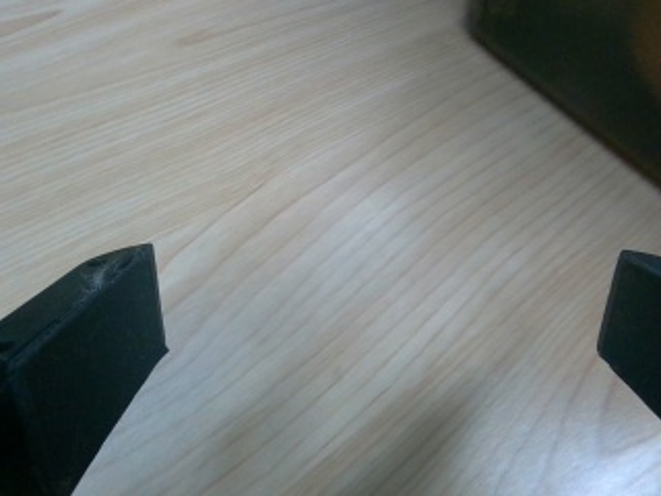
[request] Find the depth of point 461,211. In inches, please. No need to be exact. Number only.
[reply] 6
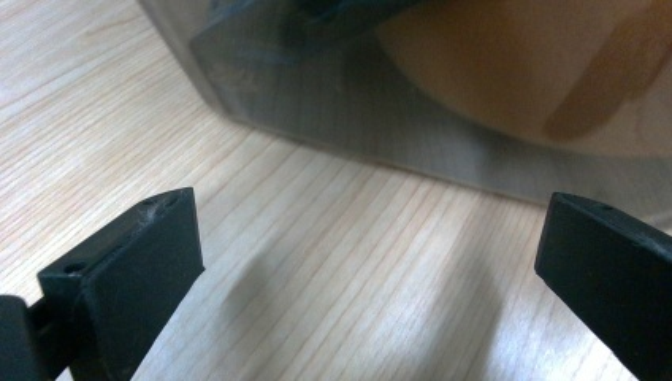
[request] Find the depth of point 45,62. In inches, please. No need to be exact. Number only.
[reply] 6
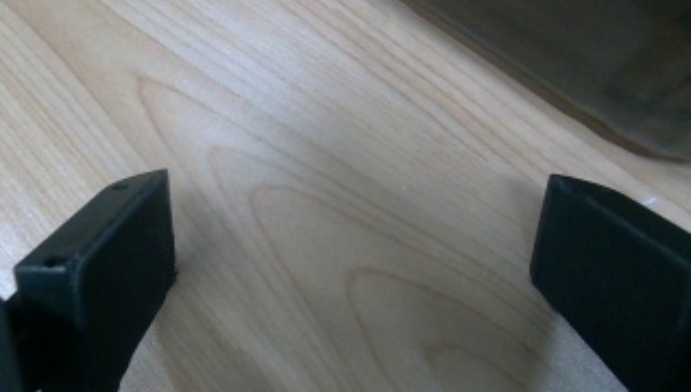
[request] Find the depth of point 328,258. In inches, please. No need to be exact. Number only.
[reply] 4
